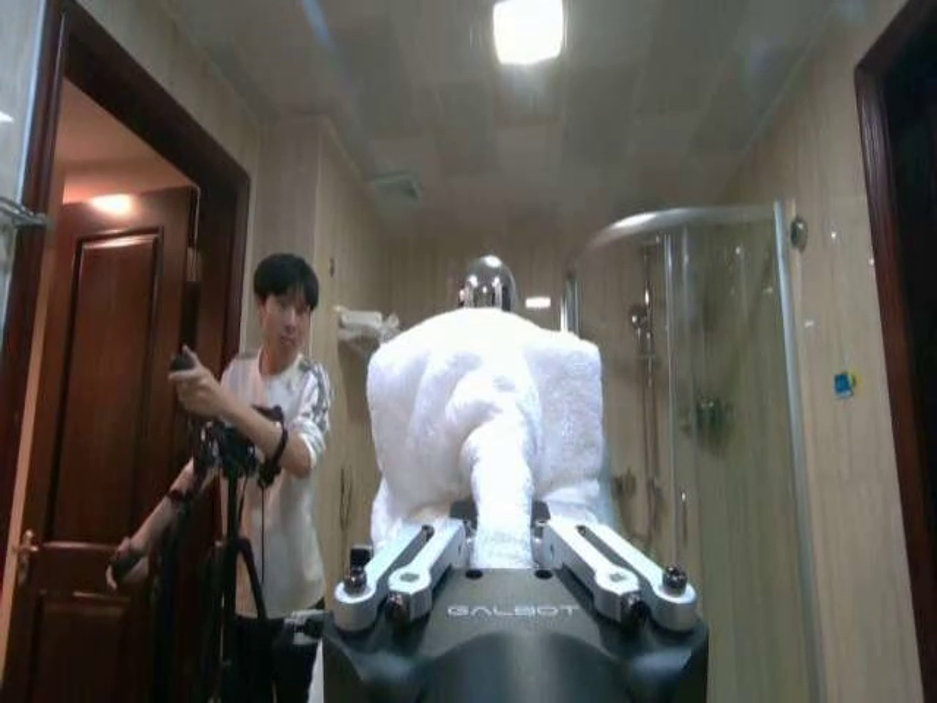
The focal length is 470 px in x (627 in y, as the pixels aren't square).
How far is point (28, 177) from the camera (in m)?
1.161
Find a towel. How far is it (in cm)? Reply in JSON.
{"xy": [486, 399], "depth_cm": 21.0}
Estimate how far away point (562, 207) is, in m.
2.726
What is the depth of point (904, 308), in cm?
131.5
